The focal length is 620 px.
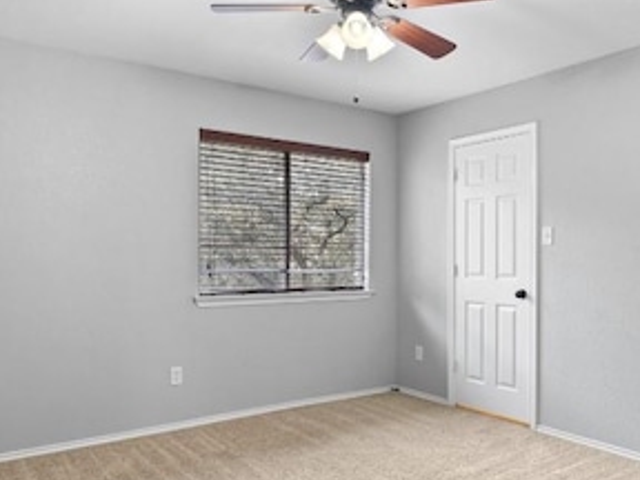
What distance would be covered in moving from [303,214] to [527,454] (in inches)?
94.9

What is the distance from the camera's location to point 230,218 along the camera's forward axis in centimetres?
457

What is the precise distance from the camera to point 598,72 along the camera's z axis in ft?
12.4

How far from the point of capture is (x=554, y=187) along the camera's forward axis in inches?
159

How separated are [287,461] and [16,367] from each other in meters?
1.67

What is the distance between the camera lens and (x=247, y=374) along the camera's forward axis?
454 cm

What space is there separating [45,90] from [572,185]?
10.8 feet

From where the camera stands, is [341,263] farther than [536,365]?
Yes

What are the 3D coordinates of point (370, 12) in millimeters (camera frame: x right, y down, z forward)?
(221, -938, 2629)

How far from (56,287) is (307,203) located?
190 cm

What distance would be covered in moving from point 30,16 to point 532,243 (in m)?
3.26

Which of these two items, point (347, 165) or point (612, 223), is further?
point (347, 165)

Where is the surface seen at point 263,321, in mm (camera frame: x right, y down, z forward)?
(-398, 610, 4630)

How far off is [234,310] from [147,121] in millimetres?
1404

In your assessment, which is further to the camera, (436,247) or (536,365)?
(436,247)

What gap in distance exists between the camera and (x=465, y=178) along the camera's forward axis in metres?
4.73

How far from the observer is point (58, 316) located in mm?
3891

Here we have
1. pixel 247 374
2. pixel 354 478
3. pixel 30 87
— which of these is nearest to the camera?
pixel 354 478

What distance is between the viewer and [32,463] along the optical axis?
3.62m

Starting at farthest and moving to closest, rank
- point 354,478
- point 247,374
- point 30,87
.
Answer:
point 247,374 > point 30,87 > point 354,478

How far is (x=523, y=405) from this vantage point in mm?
4161

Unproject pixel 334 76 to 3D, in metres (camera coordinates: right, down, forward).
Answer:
(0.12, -1.10, 4.32)

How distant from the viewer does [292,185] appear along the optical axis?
15.9 feet
